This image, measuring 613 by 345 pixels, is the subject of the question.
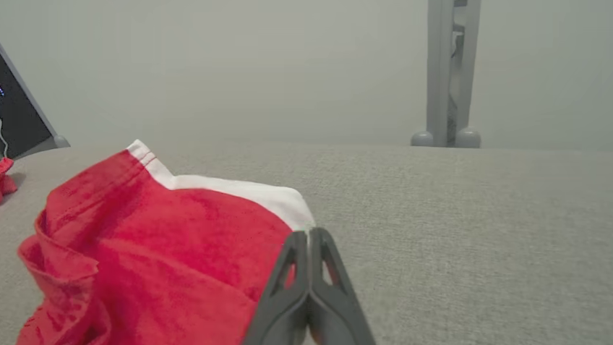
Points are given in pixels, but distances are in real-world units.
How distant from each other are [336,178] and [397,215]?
7.6cm

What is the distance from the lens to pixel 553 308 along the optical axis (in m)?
0.17

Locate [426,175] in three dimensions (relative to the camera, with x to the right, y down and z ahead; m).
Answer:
(0.100, 0.003, 0.300)

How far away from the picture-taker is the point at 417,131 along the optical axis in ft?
2.10

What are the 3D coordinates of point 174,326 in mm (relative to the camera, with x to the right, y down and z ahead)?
(-58, 67, 150)

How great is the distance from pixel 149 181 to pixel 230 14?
1.642ft

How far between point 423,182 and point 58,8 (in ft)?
2.80

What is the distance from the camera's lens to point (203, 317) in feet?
0.49

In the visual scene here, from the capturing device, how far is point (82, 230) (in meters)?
0.20

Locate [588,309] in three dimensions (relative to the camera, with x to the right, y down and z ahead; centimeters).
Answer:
(14.0, 6.8, 17.0)

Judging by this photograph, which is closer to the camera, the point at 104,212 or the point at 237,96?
the point at 104,212

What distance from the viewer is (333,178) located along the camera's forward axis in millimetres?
316

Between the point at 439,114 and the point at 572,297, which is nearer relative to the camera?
the point at 572,297

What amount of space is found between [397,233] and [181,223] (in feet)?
0.45

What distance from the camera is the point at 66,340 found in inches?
5.47

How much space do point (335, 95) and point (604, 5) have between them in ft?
1.27

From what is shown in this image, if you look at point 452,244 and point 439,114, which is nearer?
point 452,244

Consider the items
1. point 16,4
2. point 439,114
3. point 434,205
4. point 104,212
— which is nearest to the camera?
point 104,212

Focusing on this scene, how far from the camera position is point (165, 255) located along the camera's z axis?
0.592 ft

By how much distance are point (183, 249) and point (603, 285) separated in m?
0.22

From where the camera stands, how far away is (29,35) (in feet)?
2.73

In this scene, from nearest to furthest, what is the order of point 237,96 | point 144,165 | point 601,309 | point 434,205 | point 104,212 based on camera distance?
point 601,309 → point 104,212 → point 144,165 → point 434,205 → point 237,96

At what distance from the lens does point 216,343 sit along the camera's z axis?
14.0 centimetres
